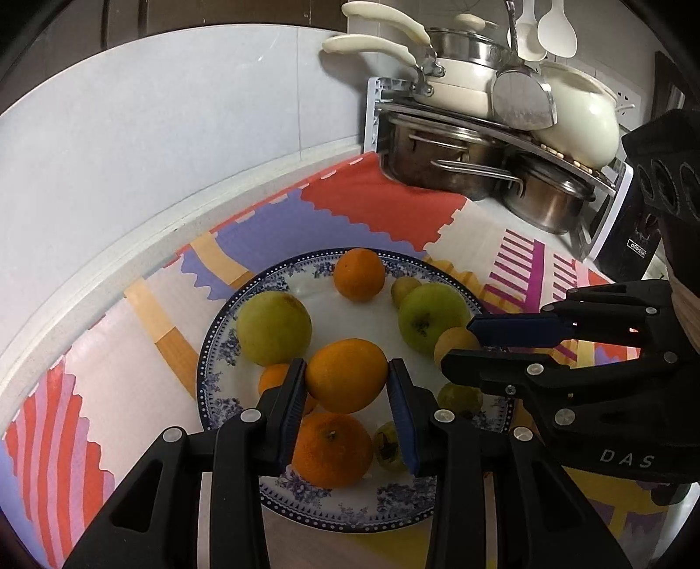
[request] If a vertical line is drawn on the image halfway between the white ledge at <172, 217> and the orange at <345, 376>, is the orange at <345, 376> to its right or left?
[reply] right
[request] Is the blue-and-white patterned plate at <208, 350> closest to the left or right edge of the photo?
[reply] left
[request] If the image is revealed gradually from the bottom up, which of the orange at <345, 376> or the white ledge at <172, 217> appears last?
[reply] the white ledge
[request] Which would a vertical shutter slit moving right-to-left across the frame expose last, the white ledge at <172, 217> or the orange at <345, 376>?
[reply] the white ledge
[request] After spinning the image a full circle, would the blue-and-white patterned plate at <208, 350> lie right or left of centre?
[reply] left
